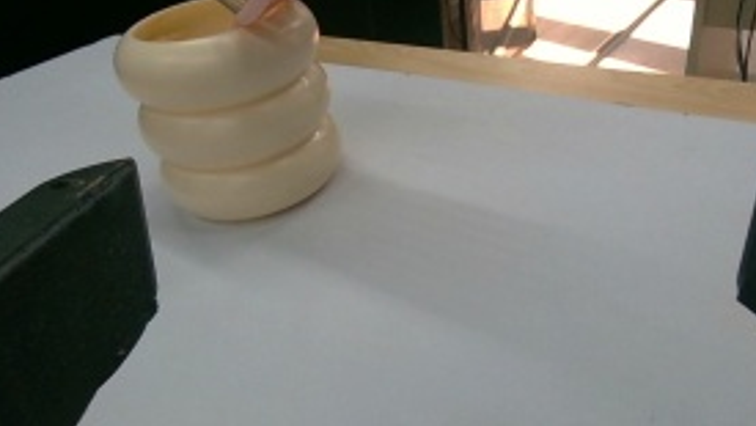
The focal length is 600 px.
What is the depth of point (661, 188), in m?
0.29
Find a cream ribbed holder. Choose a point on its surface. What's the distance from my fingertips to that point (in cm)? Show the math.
Where the fingertips would meet: pixel (450, 224), depth ≈ 11.2 cm
Cream ribbed holder: pixel (226, 81), depth ≈ 27.4 cm
Ahead = object depth - fingertip depth = 27.4 - 11.2 = 16.2 cm
Right of the fingertips ≈ -9.0 cm
Down from the fingertips ≈ -5.6 cm
Total distance = sqrt(ahead^2 + right^2 + down^2) = sqrt(16.2^2 + (-9.0)^2 + (-5.6)^2) = 19.4 cm
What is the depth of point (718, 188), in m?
0.29
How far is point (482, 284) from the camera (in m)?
0.26
